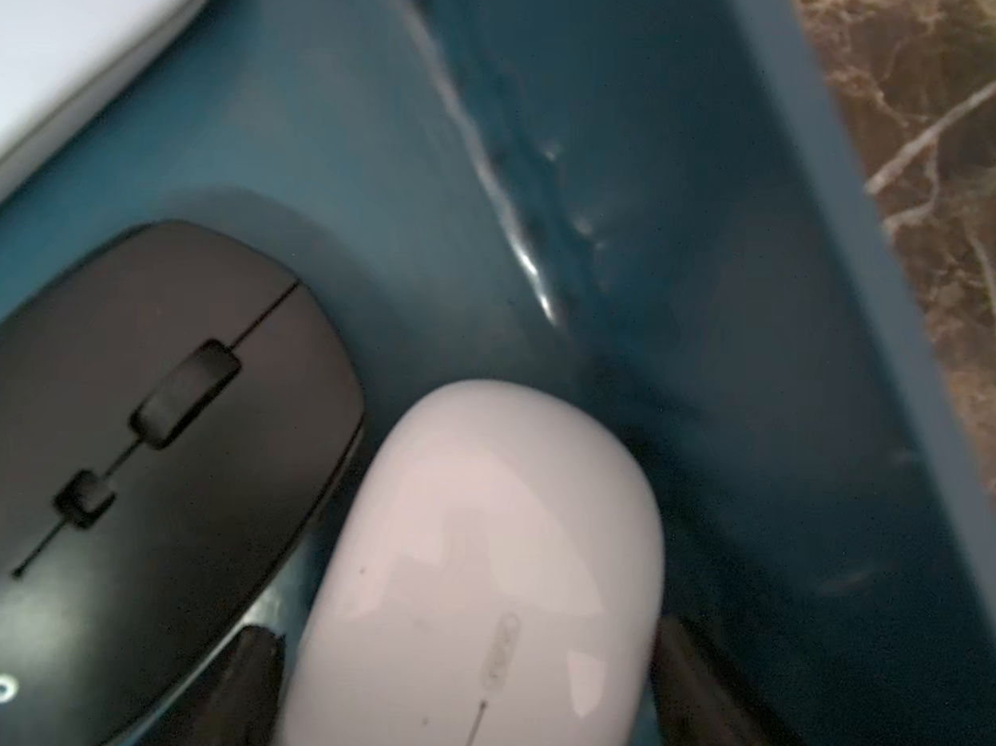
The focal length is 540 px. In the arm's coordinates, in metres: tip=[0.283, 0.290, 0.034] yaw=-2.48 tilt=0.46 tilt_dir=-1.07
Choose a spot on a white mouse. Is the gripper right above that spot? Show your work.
White mouse: pixel (467, 681)
Where the gripper would land: (462, 656)
Gap right in the image ≈ -0.001 m
Gap up in the image ≈ 0.008 m, after correcting for the viewing angle (in raw pixels, the point is below the landing spot)
Image right, in the arm's axes = (cos(yaw), sin(yaw)) = (cos(-2.48), sin(-2.48)) = (-0.789, -0.614)
Image up, in the arm's axes = (-sin(yaw), cos(yaw)) = (0.614, -0.789)
Move = gap right * image right + gap up * image up = -0.001 * (-0.789, -0.614) + 0.008 * (0.614, -0.789) = (0.006, -0.006) m
Target = tip + move = (0.283, 0.290) + (0.006, -0.006) = (0.289, 0.284) m
Distance to move = sqrt(0.006^2 + (-0.006)^2) = 0.008 m
Lined up (within 0.02 m)? 0.008 < 0.02, so yes
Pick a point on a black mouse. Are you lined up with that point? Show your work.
Black mouse: pixel (73, 519)
Where the gripper would land: (462, 656)
Gap right in the image ≈ -0.060 m
Gap up in the image ≈ 0.026 m
Image right, in the arm's axes = (cos(yaw), sin(yaw)) = (cos(-2.48), sin(-2.48)) = (-0.789, -0.614)
Image up, in the arm's axes = (-sin(yaw), cos(yaw)) = (0.614, -0.789)
Move = gap right * image right + gap up * image up = -0.060 * (-0.789, -0.614) + 0.026 * (0.614, -0.789) = (0.063, 0.016) m
Target = tip + move = (0.283, 0.290) + (0.063, 0.016) = (0.346, 0.306) m
Distance to move = sqrt(0.063^2 + 0.016^2) = 0.065 m
Lined up (within 0.02 m)? 0.065 >= 0.02, so no
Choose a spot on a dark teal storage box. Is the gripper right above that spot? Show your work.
Dark teal storage box: pixel (414, 70)
Where the gripper would land: (462, 656)
Gap right in the image ≈ -0.009 m
Gap up in the image ≈ 0.104 m
Image right, in the arm's axes = (cos(yaw), sin(yaw)) = (cos(-2.48), sin(-2.48)) = (-0.789, -0.614)
Image up, in the arm's axes = (-sin(yaw), cos(yaw)) = (0.614, -0.789)
Move = gap right * image right + gap up * image up = -0.009 * (-0.789, -0.614) + 0.104 * (0.614, -0.789) = (0.071, -0.077) m
Target = tip + move = (0.283, 0.290) + (0.071, -0.077) = (0.354, 0.213) m
Distance to move = sqrt(0.071^2 + (-0.077)^2) = 0.105 m
Lined up (within 0.02 m)? 0.105 >= 0.02, so no
